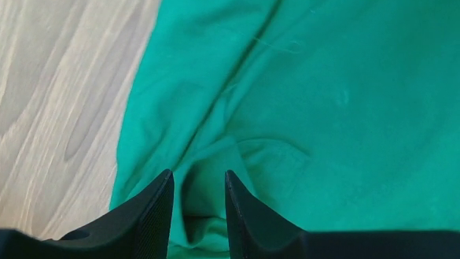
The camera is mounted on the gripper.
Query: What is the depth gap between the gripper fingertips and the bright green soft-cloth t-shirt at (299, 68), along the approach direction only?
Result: 8 cm.
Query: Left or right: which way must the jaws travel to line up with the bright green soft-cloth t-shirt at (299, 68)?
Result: Right.
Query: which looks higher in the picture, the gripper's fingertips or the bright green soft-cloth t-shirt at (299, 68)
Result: The bright green soft-cloth t-shirt at (299, 68).
